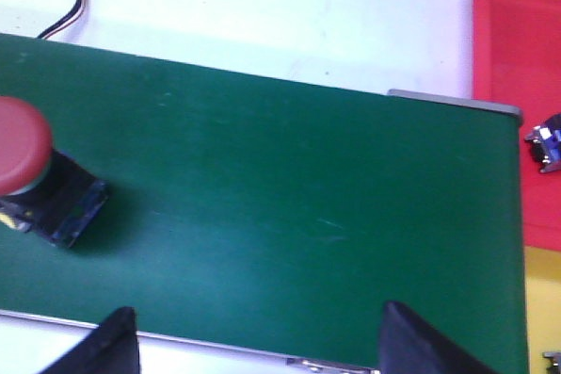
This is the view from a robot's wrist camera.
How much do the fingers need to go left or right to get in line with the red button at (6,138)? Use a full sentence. The off-center distance of the red button at (6,138) from the gripper centerline is 9.2 centimeters left.
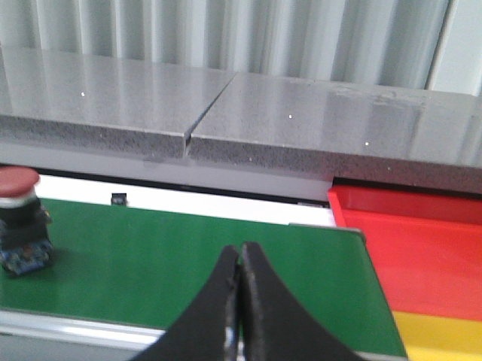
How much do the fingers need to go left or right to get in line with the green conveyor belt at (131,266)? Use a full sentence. The off-center distance of the green conveyor belt at (131,266) from the gripper centerline is 9.2 centimeters left.
